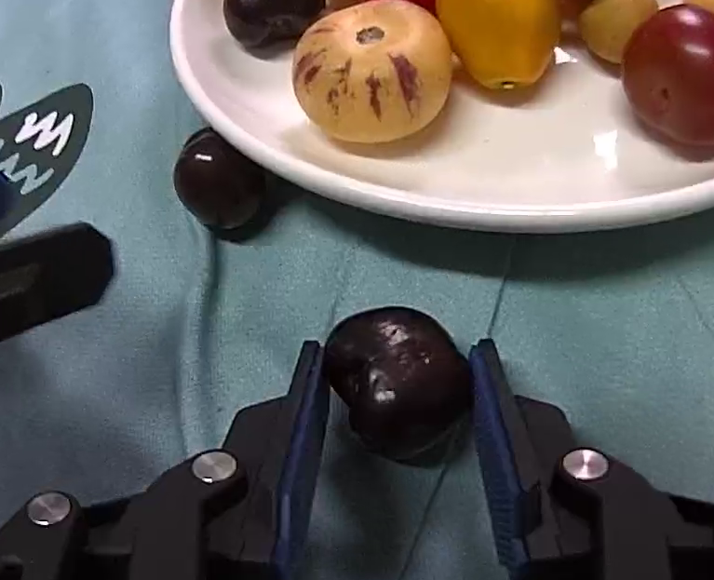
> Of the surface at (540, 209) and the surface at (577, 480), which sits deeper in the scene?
The surface at (540, 209)
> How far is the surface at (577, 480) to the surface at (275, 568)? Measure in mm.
45 mm
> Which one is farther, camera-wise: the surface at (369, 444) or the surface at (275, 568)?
The surface at (369, 444)
